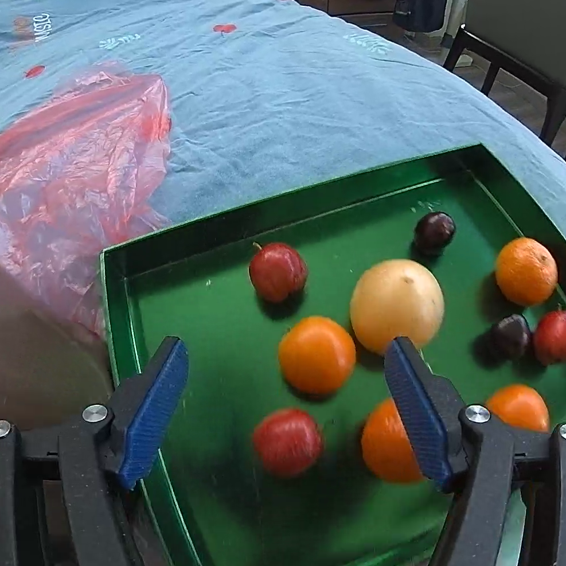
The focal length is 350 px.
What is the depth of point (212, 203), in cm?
25.2
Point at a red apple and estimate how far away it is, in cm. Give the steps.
Position in the image: (276, 269)
Opposite edges: (261, 247), (291, 294)
Size in pixels = sqrt((291 - 261)^2 + (294 - 247)^2) = 56 px
Physical size: about 3.2 cm
Distance from the camera = focal length * physical size / size in pixels = 350 * 3.2 / 56 = 20.0 cm
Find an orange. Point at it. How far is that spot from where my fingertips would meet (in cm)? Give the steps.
Where the fingertips would meet: pixel (282, 343), depth: about 13.1 cm
Orange: pixel (317, 349), depth: about 16.2 cm
Ahead = object depth - fingertip depth = 16.2 - 13.1 = 3.1 cm
Right of the fingertips: about 1.7 cm
Down from the fingertips: about 1.2 cm
Straight-line distance = sqrt(ahead^2 + right^2 + down^2) = sqrt(3.1^2 + 1.7^2 + 1.2^2) = 3.7 cm
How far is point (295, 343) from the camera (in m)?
0.164
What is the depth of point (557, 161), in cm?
29.0
